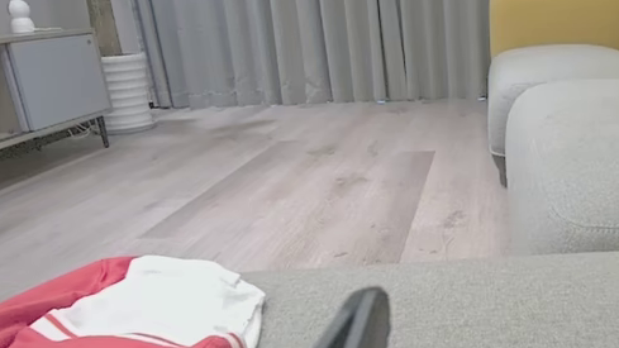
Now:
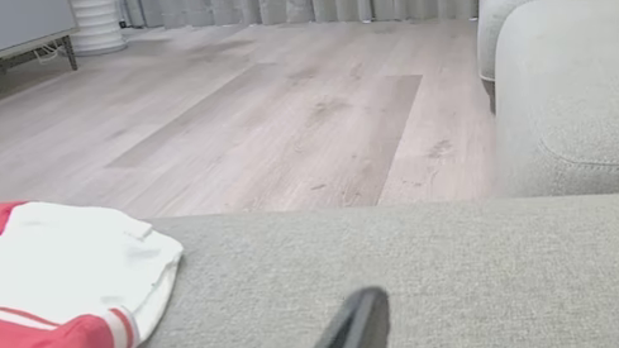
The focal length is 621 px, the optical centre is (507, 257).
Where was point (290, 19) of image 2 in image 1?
[309, 100]
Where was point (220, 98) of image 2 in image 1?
[245, 173]
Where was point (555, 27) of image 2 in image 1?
[561, 108]
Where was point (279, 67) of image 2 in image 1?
[299, 144]
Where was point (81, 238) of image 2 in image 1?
[188, 283]
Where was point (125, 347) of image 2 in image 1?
out of view
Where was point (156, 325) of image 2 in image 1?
out of view
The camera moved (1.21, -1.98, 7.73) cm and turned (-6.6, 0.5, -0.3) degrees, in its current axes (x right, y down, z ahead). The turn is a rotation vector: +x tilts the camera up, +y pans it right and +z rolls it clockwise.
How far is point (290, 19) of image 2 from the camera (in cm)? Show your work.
Match in image 1: (309, 100)
Lens distortion: small
With the camera's turn undone = (309, 100) rotated by (6.6, -0.5, 0.3) degrees = (297, 20)
Disparity in x = 297 − 290 = 7 px, too small to triangulate
Depth ≈ 341.5 cm
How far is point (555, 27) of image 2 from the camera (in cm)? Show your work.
Match in image 1: (561, 108)
Lens distortion: small
With the camera's turn undone = (561, 108) rotated by (6.6, -0.5, 0.3) degrees = (558, 30)
Disparity in x = 558 − 555 = 3 px, too small to triangulate
Depth ≈ 110.5 cm
